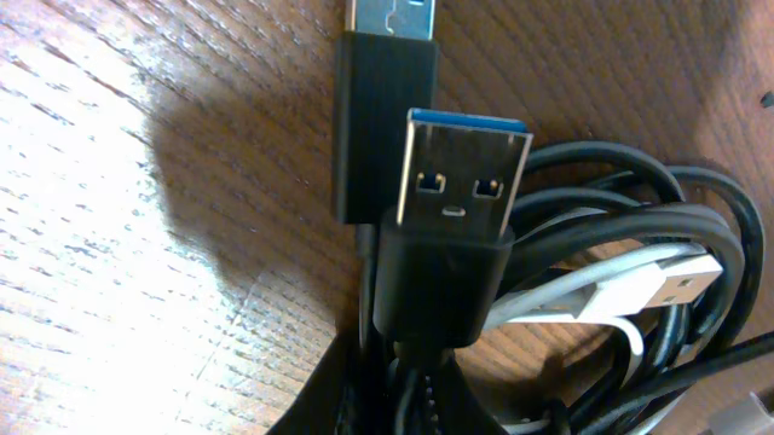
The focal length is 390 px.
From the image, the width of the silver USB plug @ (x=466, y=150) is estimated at 1.6 cm.
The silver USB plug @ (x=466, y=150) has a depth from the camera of 5.2 cm.
